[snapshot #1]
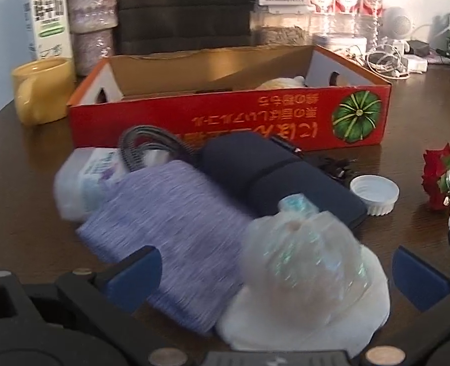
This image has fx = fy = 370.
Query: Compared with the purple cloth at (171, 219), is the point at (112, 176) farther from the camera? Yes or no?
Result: Yes
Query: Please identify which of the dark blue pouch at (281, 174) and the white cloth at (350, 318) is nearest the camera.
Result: The white cloth
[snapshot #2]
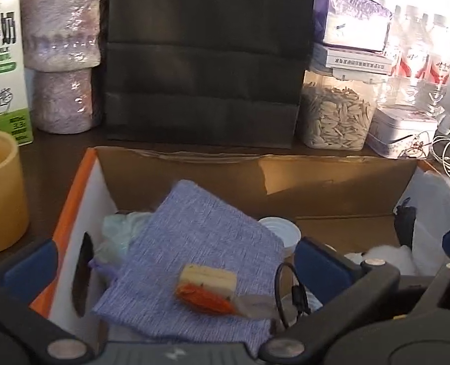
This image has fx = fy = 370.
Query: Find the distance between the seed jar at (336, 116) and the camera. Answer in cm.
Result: 49.1 centimetres
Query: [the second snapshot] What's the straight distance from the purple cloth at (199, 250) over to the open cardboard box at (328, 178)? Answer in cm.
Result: 16.5 centimetres
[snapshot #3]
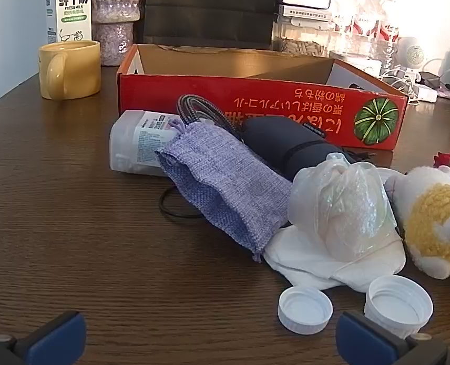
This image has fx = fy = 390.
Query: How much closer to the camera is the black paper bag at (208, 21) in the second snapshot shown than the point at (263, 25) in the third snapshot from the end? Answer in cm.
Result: 25.4 centimetres
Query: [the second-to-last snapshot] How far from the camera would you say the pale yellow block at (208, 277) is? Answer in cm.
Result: 20.5 centimetres
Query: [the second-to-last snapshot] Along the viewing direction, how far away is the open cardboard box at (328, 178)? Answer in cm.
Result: 34.3 centimetres
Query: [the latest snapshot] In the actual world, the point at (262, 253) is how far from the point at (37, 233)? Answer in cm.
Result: 15.5 centimetres
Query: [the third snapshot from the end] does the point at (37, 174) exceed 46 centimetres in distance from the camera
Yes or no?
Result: No
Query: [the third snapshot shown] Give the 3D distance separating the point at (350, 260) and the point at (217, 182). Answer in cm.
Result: 9.3 centimetres
